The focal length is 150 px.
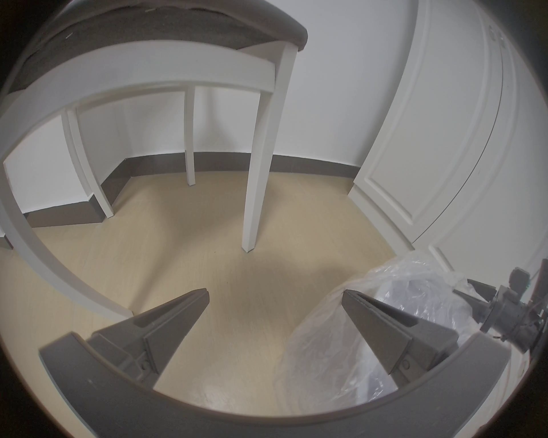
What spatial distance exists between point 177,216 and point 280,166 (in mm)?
533

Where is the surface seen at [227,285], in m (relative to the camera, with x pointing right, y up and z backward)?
(-0.104, -0.152, -0.308)

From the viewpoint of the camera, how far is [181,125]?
45.9 cm

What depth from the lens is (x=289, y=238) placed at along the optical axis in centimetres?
45.0

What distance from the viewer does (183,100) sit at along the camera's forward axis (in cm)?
39.8

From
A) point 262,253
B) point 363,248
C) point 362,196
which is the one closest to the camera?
point 262,253

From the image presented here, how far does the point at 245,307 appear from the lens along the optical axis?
0.283 m

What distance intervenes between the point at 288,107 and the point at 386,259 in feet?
2.389

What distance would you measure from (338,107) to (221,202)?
69.7cm

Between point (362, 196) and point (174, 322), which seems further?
point (362, 196)

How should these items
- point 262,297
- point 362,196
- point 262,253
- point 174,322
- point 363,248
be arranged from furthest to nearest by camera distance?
point 362,196 → point 363,248 → point 262,253 → point 262,297 → point 174,322

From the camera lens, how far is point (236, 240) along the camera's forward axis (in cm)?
40.3

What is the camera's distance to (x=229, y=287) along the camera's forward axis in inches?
12.06

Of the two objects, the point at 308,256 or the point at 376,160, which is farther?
the point at 376,160

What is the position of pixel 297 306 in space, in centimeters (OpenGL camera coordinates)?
(5.5, -20.2, -30.5)

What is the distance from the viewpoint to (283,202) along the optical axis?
0.576 metres

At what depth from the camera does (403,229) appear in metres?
0.454

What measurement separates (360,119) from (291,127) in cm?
41.7

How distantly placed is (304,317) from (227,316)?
0.550 feet

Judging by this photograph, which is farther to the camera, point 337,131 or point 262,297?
point 337,131

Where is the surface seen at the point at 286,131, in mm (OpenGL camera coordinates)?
(57, 396, -607)

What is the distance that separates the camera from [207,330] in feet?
0.760

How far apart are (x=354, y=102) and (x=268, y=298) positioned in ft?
2.976
